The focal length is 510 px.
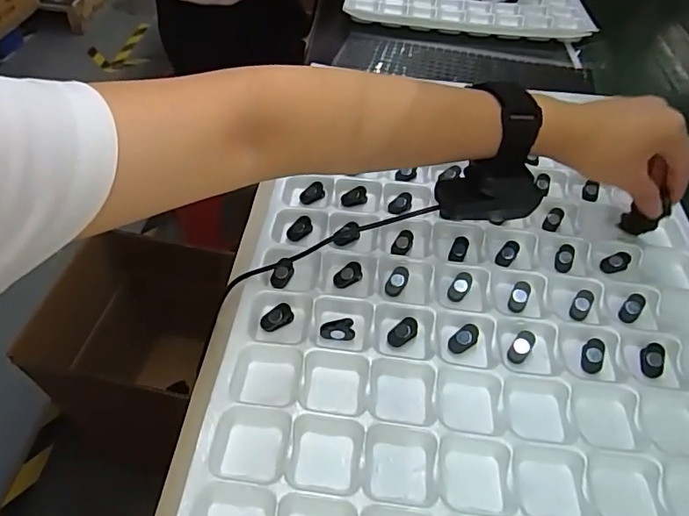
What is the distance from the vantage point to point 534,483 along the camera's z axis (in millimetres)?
289

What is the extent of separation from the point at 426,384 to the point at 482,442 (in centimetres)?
4.8

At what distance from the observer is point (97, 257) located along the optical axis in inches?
34.67

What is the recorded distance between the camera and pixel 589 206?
1.436 ft

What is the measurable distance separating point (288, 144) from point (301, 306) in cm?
12.4

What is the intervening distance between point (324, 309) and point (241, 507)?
137mm

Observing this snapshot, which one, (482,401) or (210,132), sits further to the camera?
(482,401)

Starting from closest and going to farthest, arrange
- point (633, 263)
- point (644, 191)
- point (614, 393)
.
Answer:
point (614, 393) < point (644, 191) < point (633, 263)

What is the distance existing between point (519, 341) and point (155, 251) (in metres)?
0.71

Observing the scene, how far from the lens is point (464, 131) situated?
0.31 metres

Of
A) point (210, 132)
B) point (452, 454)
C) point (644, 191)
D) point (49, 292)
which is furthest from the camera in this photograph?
point (49, 292)

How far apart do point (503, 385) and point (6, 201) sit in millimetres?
279

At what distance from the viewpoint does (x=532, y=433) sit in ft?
1.00

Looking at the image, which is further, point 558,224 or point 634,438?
point 558,224

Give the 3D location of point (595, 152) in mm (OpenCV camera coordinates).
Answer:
(166, -70, 336)

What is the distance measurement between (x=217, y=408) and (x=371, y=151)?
0.18m

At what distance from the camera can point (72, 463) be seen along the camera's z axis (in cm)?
100.6

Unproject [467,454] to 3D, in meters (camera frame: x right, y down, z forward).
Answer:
(0.071, 0.114, 0.295)

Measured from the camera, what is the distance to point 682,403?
0.32 meters

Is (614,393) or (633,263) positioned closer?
(614,393)

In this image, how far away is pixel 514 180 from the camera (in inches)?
12.79

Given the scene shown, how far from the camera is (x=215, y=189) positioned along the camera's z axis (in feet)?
0.92

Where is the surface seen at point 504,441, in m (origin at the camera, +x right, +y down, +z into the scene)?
(0.092, 0.106, 0.292)
